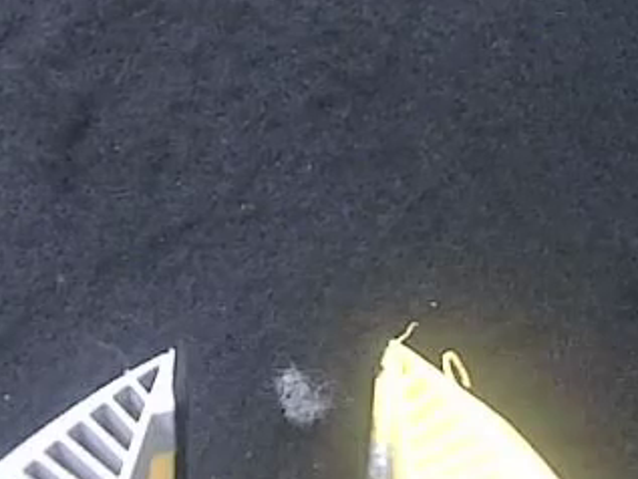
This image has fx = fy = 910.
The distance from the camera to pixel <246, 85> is 21 centimetres.
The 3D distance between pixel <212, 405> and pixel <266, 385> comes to 1 centimetre.
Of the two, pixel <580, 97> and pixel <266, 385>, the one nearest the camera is pixel <266, 385>.
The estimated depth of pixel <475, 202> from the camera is 20 centimetres.
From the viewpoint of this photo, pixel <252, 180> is 20 centimetres away.
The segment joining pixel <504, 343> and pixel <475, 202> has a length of 3 centimetres.
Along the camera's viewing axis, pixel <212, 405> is 17 centimetres out.
